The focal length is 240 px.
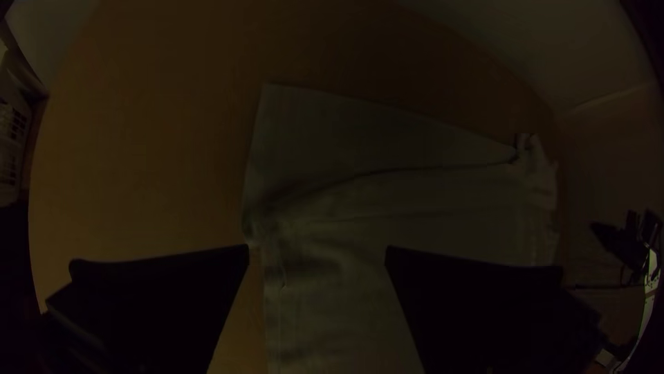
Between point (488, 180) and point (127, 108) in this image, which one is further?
point (488, 180)

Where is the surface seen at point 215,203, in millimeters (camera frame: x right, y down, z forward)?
(-81, 11, 180)

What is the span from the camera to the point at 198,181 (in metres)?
0.18

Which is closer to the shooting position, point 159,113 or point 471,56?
point 159,113

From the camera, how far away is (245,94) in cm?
20.0

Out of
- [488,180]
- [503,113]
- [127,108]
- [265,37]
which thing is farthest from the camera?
[503,113]

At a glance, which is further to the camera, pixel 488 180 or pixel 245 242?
pixel 488 180

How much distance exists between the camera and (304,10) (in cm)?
23.6

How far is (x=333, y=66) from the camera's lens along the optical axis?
23.1cm

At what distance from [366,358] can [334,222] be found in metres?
0.15

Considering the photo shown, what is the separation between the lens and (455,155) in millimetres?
258

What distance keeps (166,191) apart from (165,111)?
0.243ft

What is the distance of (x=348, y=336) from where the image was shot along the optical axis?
0.635ft

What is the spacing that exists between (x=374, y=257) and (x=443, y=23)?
447mm

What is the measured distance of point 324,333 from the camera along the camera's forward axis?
188 mm

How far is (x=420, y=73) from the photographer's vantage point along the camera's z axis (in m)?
0.27

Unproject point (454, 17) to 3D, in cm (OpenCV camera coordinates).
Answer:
(26.9, -33.7, 31.7)

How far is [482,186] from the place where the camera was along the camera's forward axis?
268 mm

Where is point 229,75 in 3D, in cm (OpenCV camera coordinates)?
(-8.2, -10.8, 19.8)

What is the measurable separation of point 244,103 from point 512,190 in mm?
401

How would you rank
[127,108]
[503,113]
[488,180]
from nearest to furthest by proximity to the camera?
[127,108], [488,180], [503,113]

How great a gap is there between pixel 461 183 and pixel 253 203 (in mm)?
239

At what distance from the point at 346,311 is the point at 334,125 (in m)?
0.17
